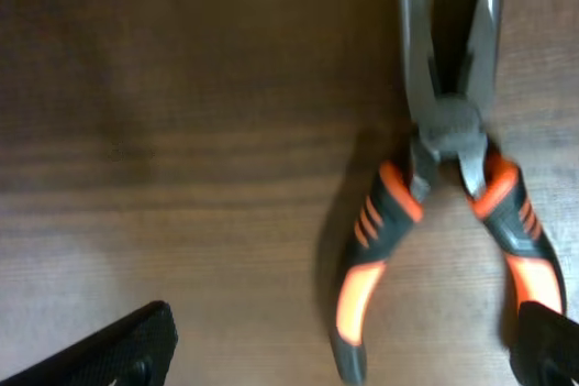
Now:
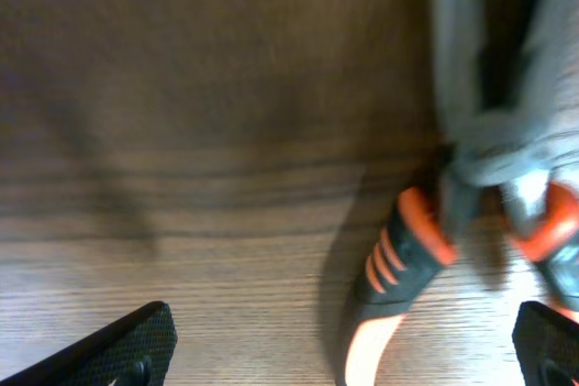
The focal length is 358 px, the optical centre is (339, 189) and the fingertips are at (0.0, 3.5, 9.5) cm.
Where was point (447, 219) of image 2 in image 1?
[416, 184]
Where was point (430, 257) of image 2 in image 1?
[404, 215]
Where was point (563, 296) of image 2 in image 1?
[508, 250]
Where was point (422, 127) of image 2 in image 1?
[394, 113]
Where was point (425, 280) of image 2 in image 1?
[401, 235]
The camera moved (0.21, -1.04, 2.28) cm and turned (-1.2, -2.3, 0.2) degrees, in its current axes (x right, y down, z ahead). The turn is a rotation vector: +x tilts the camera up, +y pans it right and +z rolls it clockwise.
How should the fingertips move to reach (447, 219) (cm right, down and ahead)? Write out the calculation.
Match in image 1: (416, 184)
Lens distortion: small
With the camera's turn undone = (416, 184) rotated by (1.2, 2.3, -0.2) degrees = (431, 176)
Shift in y = 176 - 219 = -43 px
Pixels from centre = 176 - 189 = -13 px
Depth = (focal length * move down - pixels from centre * move ahead) / shift = (358 * (-1.04) - (-13) * 2.28) / (-43) = (-372.32 - (-29.64)) / (-43) = -342.68 / (-43) = 8.0 cm
Right of the camera = (x - centre x) * depth / focal length = (447 - 339) * 8.0 / 358 = 2.4 cm
Down from the camera = (y - centre y) * depth / focal length = (219 - 189) * 8.0 / 358 = 0.7 cm
Offset = (right, down, depth) - fingertips = (2.4, 0.7, 8.0) - (0.0, 3.5, 9.5) = (2.4, -2.8, -1.5) cm
If I closed now, would that point be between the fingertips? no
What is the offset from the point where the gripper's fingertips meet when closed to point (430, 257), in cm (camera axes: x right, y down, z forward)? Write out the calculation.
Match in image 1: (404, 215)
Lens distortion: small
With the camera's turn undone = (404, 215) rotated by (1.2, 2.3, -0.2) degrees = (419, 207)
Shift in y = 207 - 257 = -50 px
Pixels from centre = 207 - 189 = 18 px
Depth = (focal length * move down - pixels from centre * move ahead) / shift = (358 * (-1.04) - 18 * 2.28) / (-50) = (-372.32 - 41.04) / (-50) = -413.36 / (-50) = 8.3 cm
Right of the camera = (x - centre x) * depth / focal length = (430 - 339) * 8.3 / 358 = 2.1 cm
Down from the camera = (y - centre y) * depth / focal length = (257 - 189) * 8.3 / 358 = 1.6 cm
Offset = (right, down, depth) - fingertips = (2.1, 1.6, 8.3) - (0.0, 3.5, 9.5) = (2.1, -1.9, -1.2) cm
If I closed now, would that point be between the fingertips? no
